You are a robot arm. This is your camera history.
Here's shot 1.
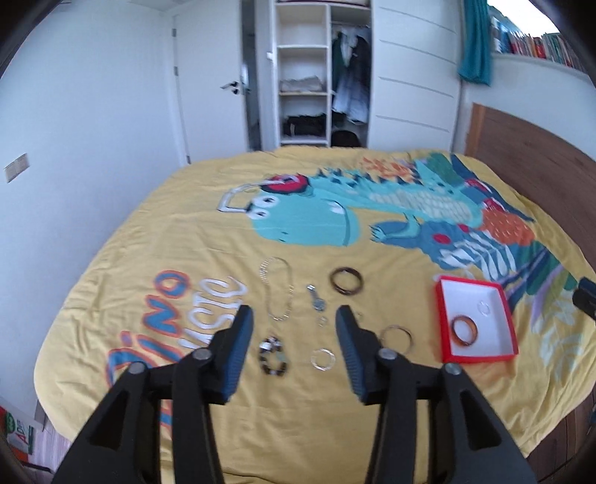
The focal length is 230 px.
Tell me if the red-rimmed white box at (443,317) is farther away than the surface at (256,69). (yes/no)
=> No.
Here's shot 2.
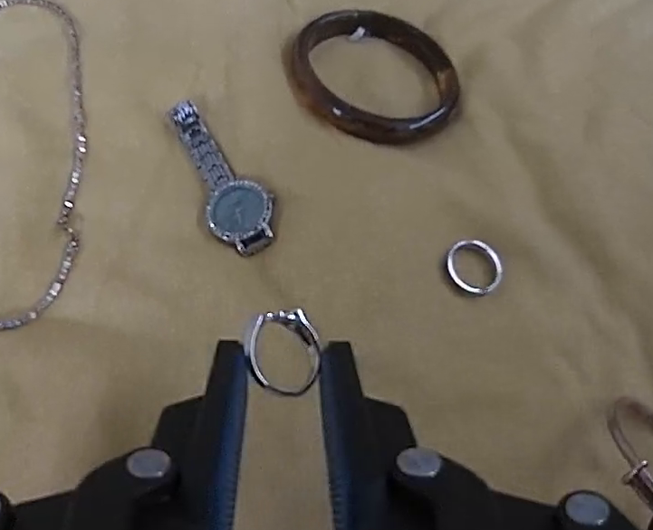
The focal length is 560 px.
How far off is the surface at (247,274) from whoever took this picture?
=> 17.7 centimeters.
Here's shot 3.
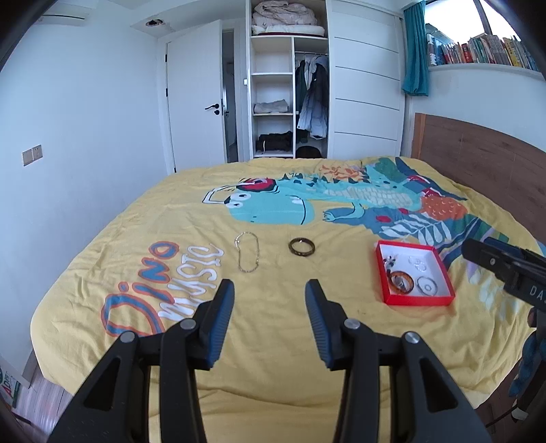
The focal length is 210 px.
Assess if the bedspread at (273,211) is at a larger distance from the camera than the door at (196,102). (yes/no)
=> No.
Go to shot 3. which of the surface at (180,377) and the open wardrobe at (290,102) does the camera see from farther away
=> The open wardrobe at (290,102).
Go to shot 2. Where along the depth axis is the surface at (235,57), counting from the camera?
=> 22.0 centimeters.
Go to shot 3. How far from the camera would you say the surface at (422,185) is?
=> 87.3 centimeters.
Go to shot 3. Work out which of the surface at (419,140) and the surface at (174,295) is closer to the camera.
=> The surface at (174,295).
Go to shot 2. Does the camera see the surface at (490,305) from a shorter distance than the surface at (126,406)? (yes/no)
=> No.
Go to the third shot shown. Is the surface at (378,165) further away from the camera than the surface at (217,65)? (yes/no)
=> No.
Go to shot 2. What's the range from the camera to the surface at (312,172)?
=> 19.9 centimeters.
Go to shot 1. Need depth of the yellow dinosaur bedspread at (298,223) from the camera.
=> 67.3 centimeters.
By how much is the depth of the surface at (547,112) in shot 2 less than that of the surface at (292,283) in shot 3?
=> 24.9 centimeters.
